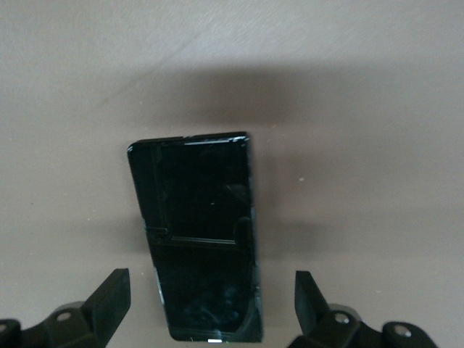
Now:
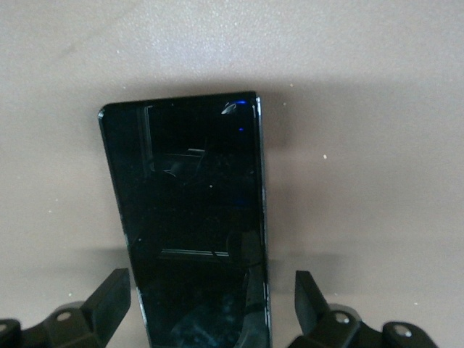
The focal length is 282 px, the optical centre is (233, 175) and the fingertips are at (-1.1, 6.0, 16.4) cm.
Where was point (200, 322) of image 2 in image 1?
[206, 304]
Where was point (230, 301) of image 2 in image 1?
[229, 289]
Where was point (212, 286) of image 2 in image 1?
[215, 275]
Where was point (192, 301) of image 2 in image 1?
[199, 288]
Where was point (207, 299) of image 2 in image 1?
[211, 286]
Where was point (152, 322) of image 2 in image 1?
[168, 303]
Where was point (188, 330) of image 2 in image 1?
[196, 311]
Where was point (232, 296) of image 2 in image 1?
[232, 284]
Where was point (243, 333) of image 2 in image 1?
[247, 316]
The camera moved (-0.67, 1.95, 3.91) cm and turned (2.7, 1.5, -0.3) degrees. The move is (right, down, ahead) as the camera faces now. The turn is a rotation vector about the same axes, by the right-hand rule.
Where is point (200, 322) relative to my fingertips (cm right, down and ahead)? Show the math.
In image 1: (206, 304)
Lens distortion: small
With the camera's turn undone = (206, 304) rotated by (-2.7, -1.5, 0.3) degrees = (197, 321)
Disparity in x = 197 - 200 = -3 px, too small to triangulate
Depth by eye ≈ 15.5 cm
Right of the camera = (x - centre x) · depth / focal length = (200 - 233) · 15.5 / 282 = -1.8 cm
Down from the camera = (y - centre y) · depth / focal length = (322 - 175) · 15.5 / 282 = 8.1 cm
From the fingertips = (right, down, depth) - fingertips = (-1.8, 8.1, 15.5) - (-1.1, 6.0, 16.4) = (-0.7, 2.1, -0.9) cm
Between the fingers? no
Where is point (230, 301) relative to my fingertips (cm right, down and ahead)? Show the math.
In image 1: (229, 289)
Lens distortion: small
With the camera's turn undone = (229, 289) rotated by (-2.7, -1.5, 0.3) degrees = (221, 305)
Disparity in x = 221 - 230 = -9 px, too small to triangulate
Depth by eye ≈ 14.9 cm
Right of the camera = (x - centre x) · depth / focal length = (230 - 233) · 14.9 / 282 = -0.2 cm
Down from the camera = (y - centre y) · depth / focal length = (301 - 175) · 14.9 / 282 = 6.7 cm
From the fingertips = (right, down, depth) - fingertips = (-0.2, 6.7, 14.9) - (-1.1, 6.0, 16.4) = (0.9, 0.7, -1.5) cm
Between the fingers? yes
